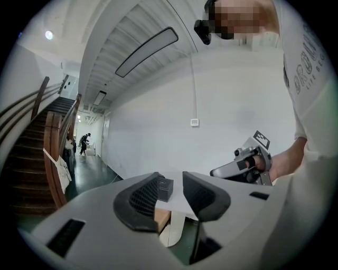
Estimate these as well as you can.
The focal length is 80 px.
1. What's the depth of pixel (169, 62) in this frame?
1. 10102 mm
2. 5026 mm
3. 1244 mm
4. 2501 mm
3
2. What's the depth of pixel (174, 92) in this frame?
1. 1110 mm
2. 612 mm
1
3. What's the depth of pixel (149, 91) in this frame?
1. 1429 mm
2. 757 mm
1
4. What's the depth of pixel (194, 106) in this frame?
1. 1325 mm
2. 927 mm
2
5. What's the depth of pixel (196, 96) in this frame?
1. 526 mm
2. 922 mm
2
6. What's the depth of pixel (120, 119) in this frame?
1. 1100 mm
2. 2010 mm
2
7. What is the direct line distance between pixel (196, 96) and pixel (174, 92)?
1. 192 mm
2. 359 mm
2
